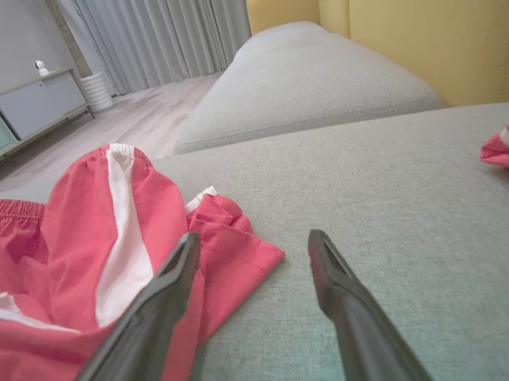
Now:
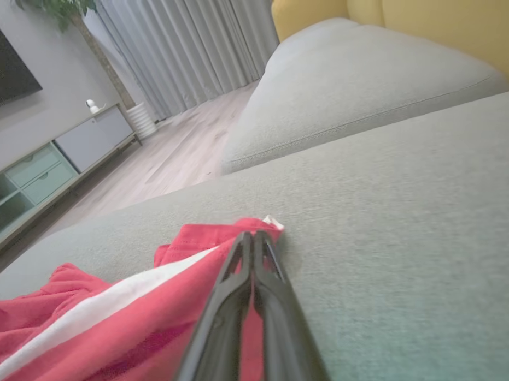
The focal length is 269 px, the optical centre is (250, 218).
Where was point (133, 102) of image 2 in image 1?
[89, 71]
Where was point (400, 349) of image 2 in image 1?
[307, 311]
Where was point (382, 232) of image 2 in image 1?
[310, 214]
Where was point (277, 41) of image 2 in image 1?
[249, 34]
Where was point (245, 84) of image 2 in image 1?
[213, 72]
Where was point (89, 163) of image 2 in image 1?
[32, 130]
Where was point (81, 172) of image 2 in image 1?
[21, 139]
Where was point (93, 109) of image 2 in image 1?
[42, 71]
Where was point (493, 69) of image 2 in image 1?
[432, 90]
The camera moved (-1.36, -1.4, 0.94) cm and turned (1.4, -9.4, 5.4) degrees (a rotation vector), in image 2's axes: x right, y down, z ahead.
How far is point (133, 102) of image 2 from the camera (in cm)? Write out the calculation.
Match in image 1: (89, 71)
Lens distortion: small
Without the rotation = (89, 71) rotated by (-1.4, 9.4, -5.4) degrees = (134, 103)
Shift in x = 134 - 133 = 1 px, too small to triangulate
Depth: about 321.0 cm
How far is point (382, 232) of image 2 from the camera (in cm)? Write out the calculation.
Match in image 1: (310, 214)
Lens distortion: small
Without the rotation = (310, 214) rotated by (-1.4, 9.4, -5.4) degrees = (358, 212)
Shift in x = 358 - 382 = -24 px
Pixels from centre = 358 - 250 = 108 px
Depth = (focal length * move right - pixels from centre * move ahead) / shift = (269 * (-1.36) - 108 * 0.94) / (-24) = (-365.84 - 101.52) / (-24) = -467.36 / (-24) = 19.5 cm
